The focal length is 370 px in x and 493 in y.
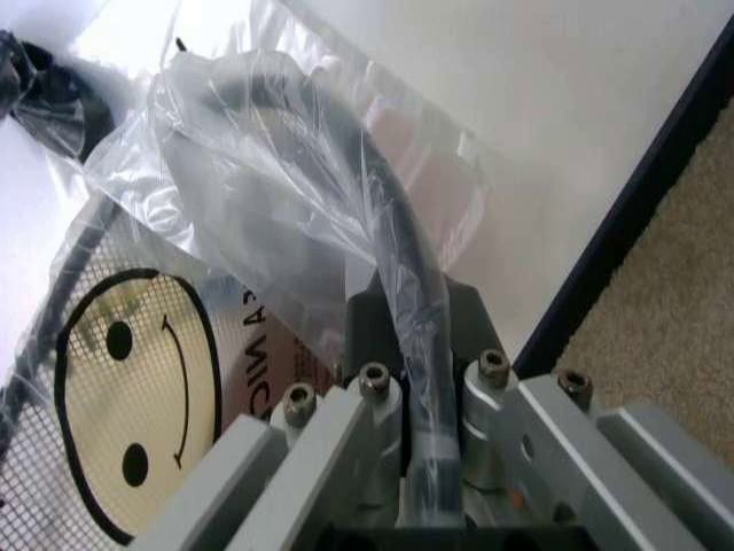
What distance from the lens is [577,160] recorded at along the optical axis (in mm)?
391

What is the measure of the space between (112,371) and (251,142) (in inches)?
4.90

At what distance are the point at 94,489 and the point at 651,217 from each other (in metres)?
0.544

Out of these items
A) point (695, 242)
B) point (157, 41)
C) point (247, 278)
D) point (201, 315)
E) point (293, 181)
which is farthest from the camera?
point (695, 242)

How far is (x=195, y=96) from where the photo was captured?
142mm

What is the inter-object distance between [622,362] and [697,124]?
0.204 m

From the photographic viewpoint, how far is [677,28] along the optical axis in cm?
35.7

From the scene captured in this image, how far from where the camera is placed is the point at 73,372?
18.0cm

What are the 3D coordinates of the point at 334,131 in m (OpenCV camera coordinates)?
(-0.010, -0.036, 0.123)

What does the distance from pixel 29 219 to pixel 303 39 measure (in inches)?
11.44

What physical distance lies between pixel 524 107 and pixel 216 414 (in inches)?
13.42

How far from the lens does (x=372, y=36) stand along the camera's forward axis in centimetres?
32.6

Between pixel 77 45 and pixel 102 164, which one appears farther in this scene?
pixel 77 45

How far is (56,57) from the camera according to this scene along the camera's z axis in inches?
11.73

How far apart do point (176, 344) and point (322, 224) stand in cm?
11.4

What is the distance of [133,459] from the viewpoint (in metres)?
0.196

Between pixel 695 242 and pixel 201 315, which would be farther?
pixel 695 242

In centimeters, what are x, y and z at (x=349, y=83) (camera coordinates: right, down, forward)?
(-1.2, -11.8, 30.0)

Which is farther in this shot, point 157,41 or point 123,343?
point 157,41

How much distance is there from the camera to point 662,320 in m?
0.392

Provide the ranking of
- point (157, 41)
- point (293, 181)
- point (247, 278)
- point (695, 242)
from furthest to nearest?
point (695, 242) → point (157, 41) → point (247, 278) → point (293, 181)

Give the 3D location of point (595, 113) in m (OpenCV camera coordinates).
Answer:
(0.236, -0.127, 0.376)

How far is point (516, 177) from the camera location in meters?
0.390
